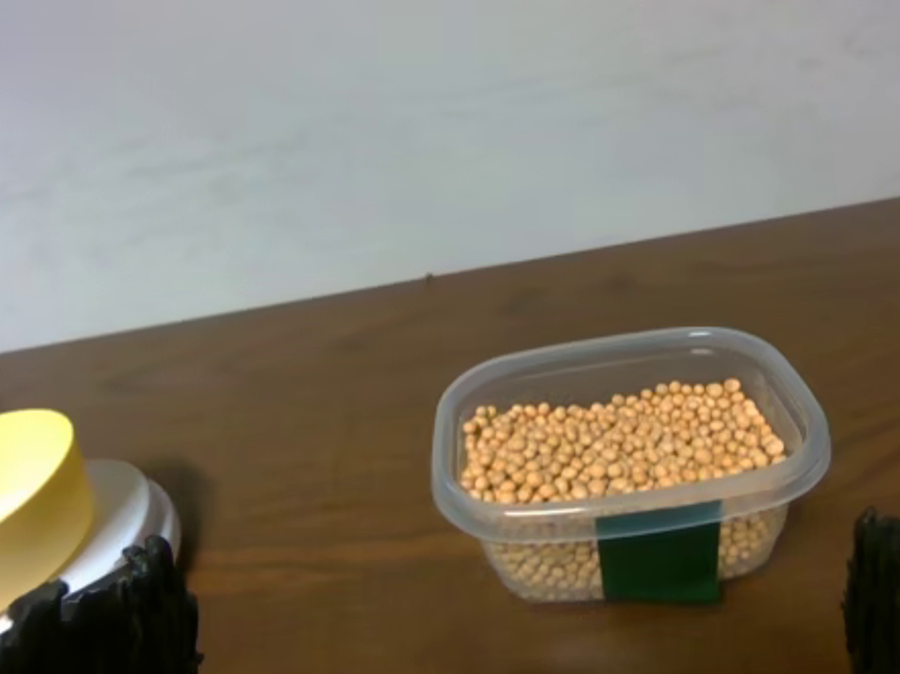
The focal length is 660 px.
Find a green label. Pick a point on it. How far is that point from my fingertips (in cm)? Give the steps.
Where the fingertips would meet: pixel (499, 607), depth ≈ 9.5 cm
Green label: pixel (660, 564), depth ≈ 26.1 cm
Forward = object depth - fingertip depth = 26.1 - 9.5 = 16.6 cm
Right of the fingertips ≈ 6.3 cm
Down from the fingertips ≈ 4.5 cm
Total distance = √(forward² + right² + down²) = √(16.6² + 6.3² + 4.5²) = 18.3 cm
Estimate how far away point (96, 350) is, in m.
0.61
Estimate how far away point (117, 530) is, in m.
0.33
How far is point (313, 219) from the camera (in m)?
0.59
